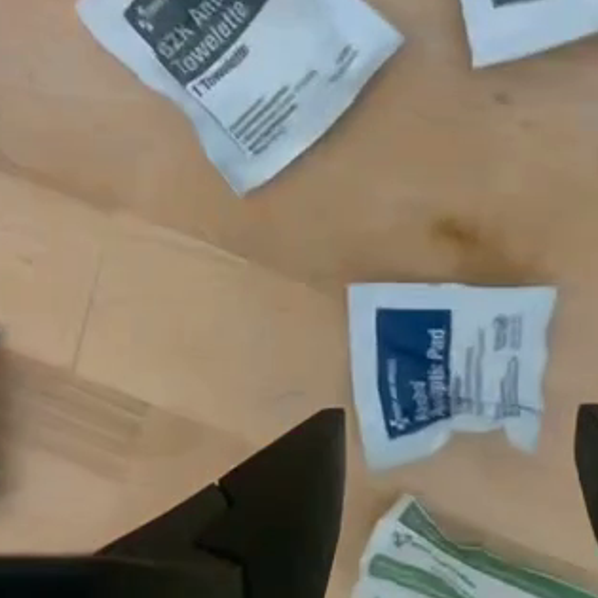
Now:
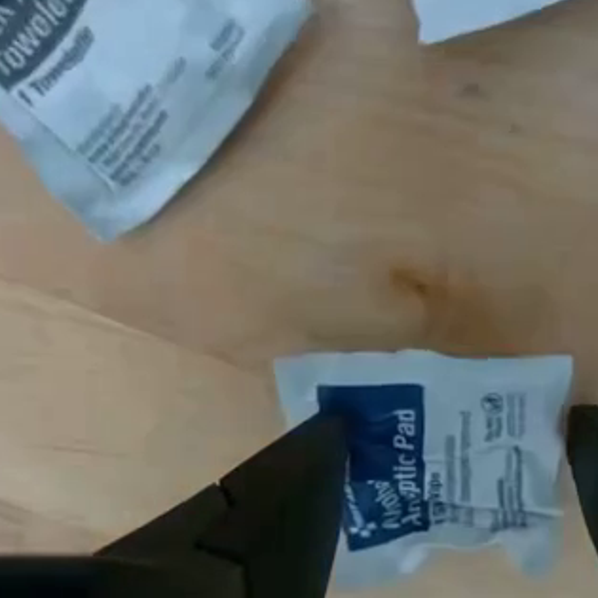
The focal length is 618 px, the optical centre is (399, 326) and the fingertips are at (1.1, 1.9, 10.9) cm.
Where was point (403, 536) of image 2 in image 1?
[432, 424]
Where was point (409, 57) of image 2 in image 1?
[460, 75]
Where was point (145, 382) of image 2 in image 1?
[251, 303]
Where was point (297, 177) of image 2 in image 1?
[377, 154]
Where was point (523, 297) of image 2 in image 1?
[528, 241]
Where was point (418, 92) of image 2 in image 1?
[465, 98]
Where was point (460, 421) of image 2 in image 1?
[477, 335]
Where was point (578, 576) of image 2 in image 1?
[556, 457]
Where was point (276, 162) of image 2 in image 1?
[364, 143]
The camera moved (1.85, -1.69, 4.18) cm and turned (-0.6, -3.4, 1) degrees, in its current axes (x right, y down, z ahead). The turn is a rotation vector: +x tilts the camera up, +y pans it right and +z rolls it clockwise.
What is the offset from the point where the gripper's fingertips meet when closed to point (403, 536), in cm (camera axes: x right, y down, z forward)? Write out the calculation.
Match in image 1: (432, 424)
Lens distortion: small
Without the rotation = (432, 424) rotated by (0.6, 3.4, -1) degrees = (471, 417)
Parallax in y = 417 - 536 = -119 px
Pixels from centre = 417 - 326 = 91 px
Depth = (focal length * move down - pixels from centre * move ahead) / parallax = (618 * (-1.69) - 91 * 4.18) / (-119) = (-1044.42 - 380.38) / (-119) = -1424.8 / (-119) = 12.0 cm
Right of the camera = (x - centre x) * depth / focal length = (403 - 399) * 12.0 / 618 = 0.1 cm
Down from the camera = (y - centre y) * depth / focal length = (536 - 326) * 12.0 / 618 = 4.1 cm
From the fingertips = (right, down, depth) - fingertips = (0.1, 4.1, 12.0) - (1.1, 1.9, 10.9) = (-1.0, 2.2, 1.1) cm
Between the fingers? no
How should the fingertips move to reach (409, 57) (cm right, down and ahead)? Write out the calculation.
Match in image 1: (460, 75)
Lens distortion: small
Without the rotation = (460, 75) rotated by (0.6, 3.4, -1) degrees = (493, 64)
Parallax in x = 493 - 409 = 84 px
Pixels from centre = 493 - 399 = 94 px
Depth = (focal length * move right - pixels from centre * move ahead) / parallax = (618 * 1.85 - 94 * 4.18) / 84 = (1143.3 - 392.92) / 84 = 750.38 / 84 = 8.9 cm
Right of the camera = (x - centre x) * depth / focal length = (409 - 399) * 8.9 / 618 = 0.1 cm
Down from the camera = (y - centre y) * depth / focal length = (57 - 326) * 8.9 / 618 = -3.9 cm
From the fingertips = (right, down, depth) - fingertips = (0.1, -3.9, 8.9) - (1.1, 1.9, 10.9) = (-1.0, -5.8, -2.0) cm
Between the fingers? no
